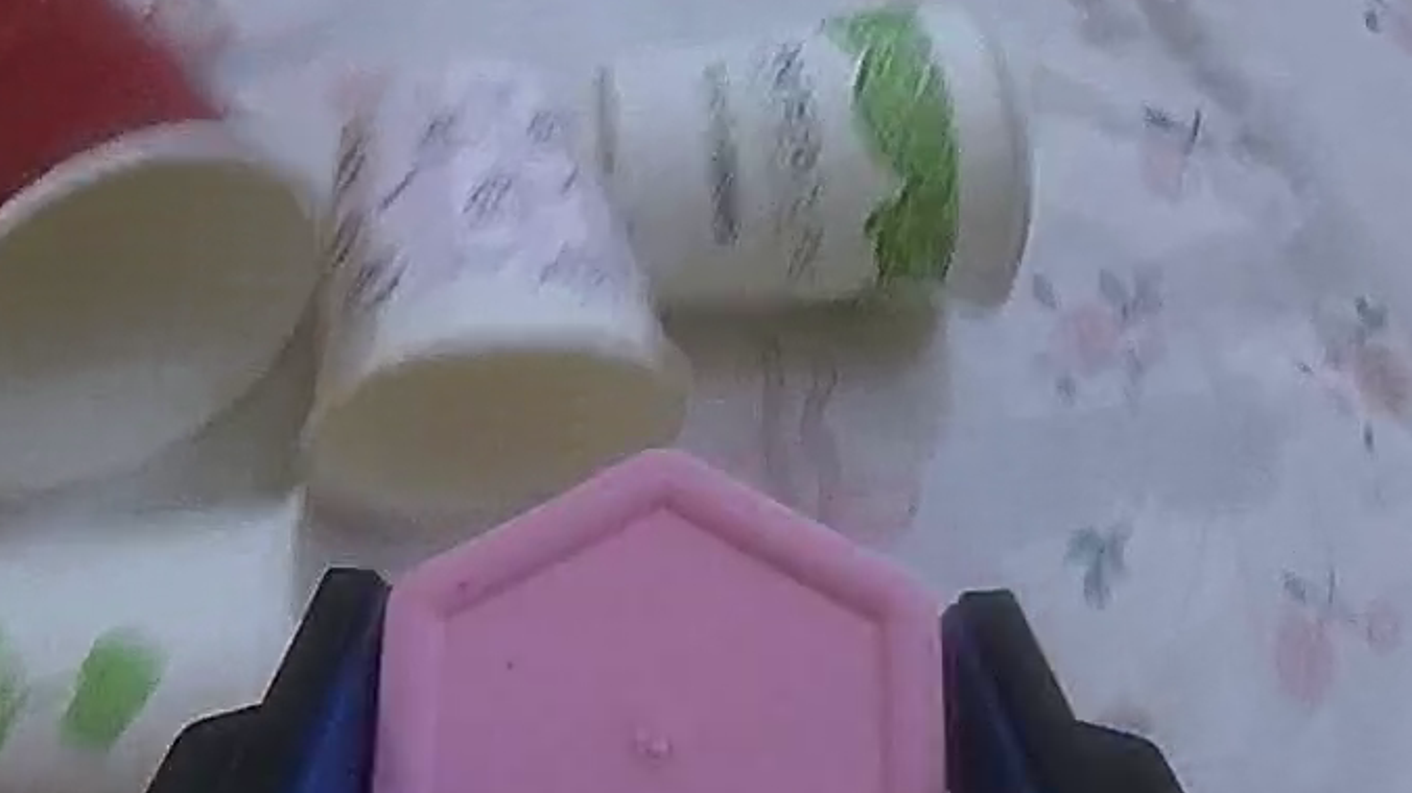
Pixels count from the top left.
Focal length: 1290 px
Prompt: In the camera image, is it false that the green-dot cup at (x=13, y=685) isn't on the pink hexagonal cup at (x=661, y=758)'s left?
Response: Yes

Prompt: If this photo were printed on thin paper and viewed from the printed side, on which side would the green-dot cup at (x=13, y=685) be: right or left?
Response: Left

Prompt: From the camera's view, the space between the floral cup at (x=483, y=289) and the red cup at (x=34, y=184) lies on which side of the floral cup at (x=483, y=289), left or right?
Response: Left

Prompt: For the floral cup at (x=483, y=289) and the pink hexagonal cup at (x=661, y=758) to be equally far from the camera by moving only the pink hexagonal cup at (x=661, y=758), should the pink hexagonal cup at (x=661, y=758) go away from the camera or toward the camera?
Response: Away from the camera

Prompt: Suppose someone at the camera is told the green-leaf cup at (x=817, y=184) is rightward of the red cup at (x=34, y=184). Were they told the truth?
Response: Yes

